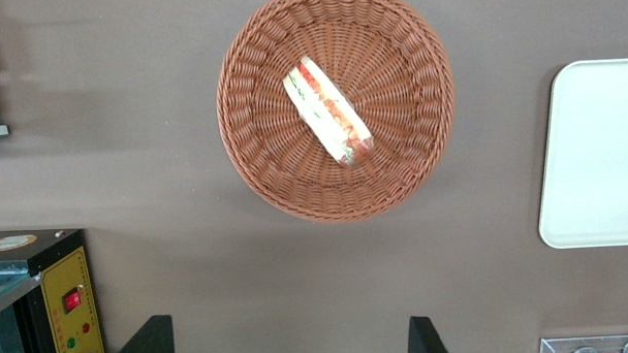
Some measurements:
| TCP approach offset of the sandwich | 312mm. |
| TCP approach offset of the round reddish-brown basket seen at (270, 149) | 400mm. |
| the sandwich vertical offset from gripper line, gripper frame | Up 94mm. |
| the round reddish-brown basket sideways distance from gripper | Left 60mm. |
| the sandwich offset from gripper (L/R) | Right 18mm. |
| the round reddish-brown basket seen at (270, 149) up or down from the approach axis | Up. |
